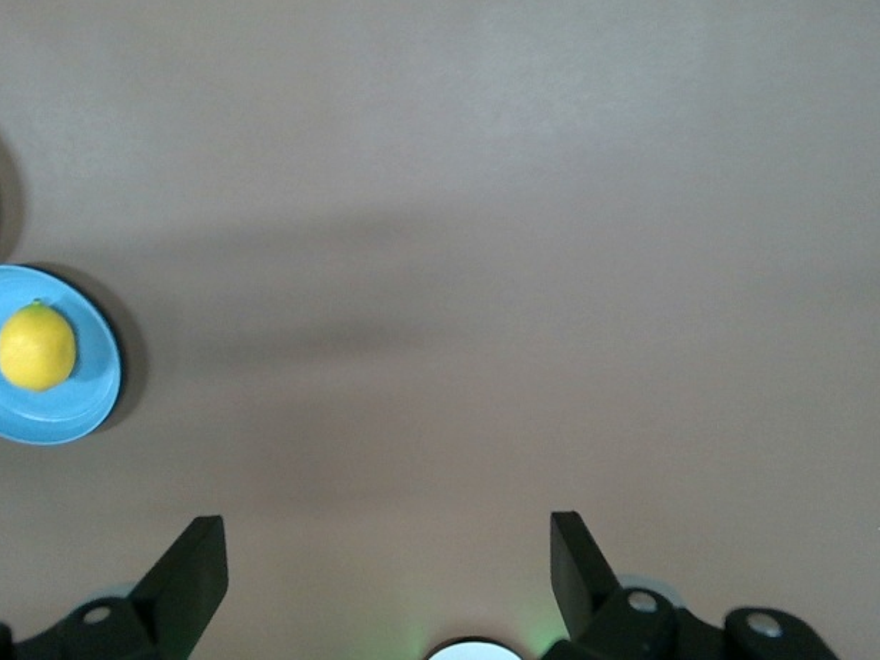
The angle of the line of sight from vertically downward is 18°.
